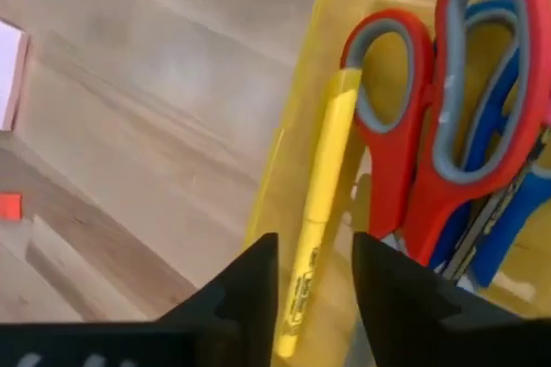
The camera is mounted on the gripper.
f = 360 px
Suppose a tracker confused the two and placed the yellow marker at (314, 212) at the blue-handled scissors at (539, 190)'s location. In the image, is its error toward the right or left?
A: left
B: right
B
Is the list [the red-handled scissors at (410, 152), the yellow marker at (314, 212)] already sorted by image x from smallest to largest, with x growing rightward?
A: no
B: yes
A
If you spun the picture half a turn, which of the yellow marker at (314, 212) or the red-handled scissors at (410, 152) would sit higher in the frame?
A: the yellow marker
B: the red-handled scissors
A
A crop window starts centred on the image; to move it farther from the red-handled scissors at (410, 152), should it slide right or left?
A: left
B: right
A
